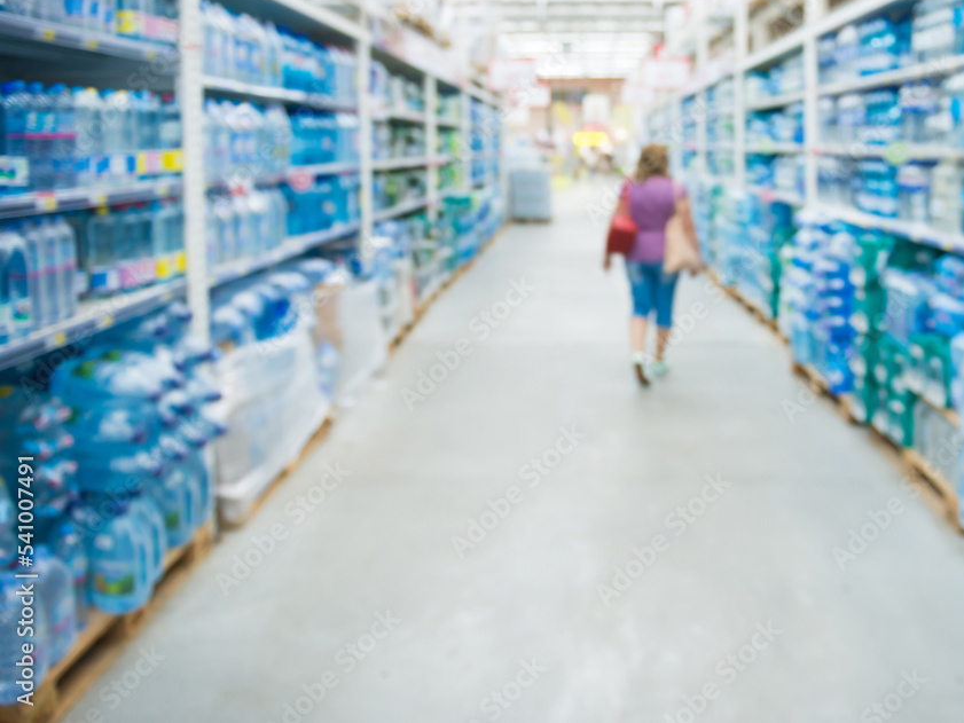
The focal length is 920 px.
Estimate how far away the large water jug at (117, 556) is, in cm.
285.5
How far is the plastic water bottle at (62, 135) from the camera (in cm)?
286.3
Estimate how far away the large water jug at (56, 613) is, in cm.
258.4
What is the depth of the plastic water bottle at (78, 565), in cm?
273.0
